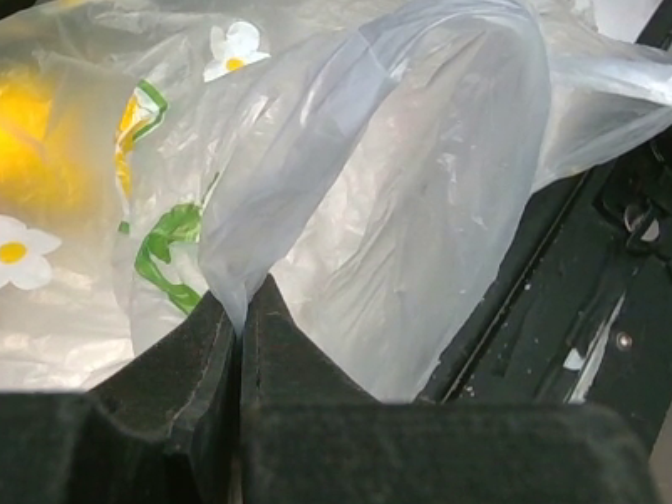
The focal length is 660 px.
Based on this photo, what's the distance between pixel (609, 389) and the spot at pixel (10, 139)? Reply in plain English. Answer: It's about 38.9 cm.
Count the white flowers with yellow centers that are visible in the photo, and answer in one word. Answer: Two
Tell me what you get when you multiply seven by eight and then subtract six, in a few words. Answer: The result is fifty
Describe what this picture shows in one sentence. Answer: A dark gripper pinches a translucent plastic bag decorated with white flowers and green and yellow print, with a scuffed black surface to the right.
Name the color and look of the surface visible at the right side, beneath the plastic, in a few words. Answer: A scuffed black surface
